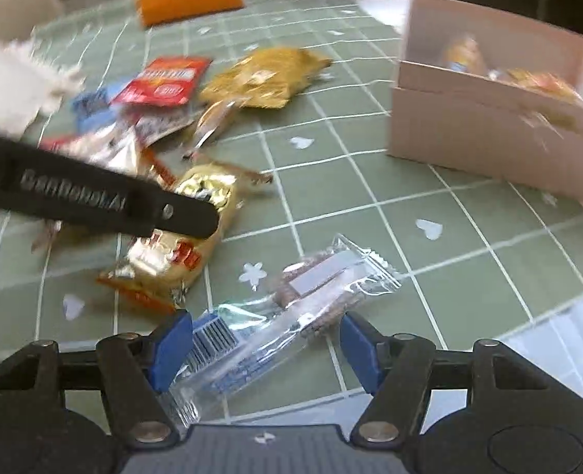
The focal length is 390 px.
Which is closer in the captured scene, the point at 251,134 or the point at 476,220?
the point at 476,220

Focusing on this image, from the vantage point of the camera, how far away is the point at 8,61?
0.991 feet

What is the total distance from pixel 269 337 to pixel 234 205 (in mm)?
85

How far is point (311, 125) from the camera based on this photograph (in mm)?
274

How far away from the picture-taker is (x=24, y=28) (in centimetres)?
92.1

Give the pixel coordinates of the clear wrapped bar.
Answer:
(287, 316)

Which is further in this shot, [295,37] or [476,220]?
[295,37]

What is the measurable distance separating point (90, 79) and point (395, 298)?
400mm

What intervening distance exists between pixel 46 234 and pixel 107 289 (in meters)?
0.07

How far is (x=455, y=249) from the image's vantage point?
0.19 meters

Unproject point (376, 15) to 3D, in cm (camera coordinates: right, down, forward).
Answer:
(11.8, -29.1, 44.5)

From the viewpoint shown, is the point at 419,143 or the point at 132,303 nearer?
the point at 132,303

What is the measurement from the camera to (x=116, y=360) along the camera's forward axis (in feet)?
0.26

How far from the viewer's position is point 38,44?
0.51 m

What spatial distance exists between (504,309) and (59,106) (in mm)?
417

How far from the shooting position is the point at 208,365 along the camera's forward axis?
141 millimetres

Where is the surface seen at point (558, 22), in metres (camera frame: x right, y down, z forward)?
(1.535, -1.182, 1.536)

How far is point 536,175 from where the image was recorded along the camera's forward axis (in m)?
0.21
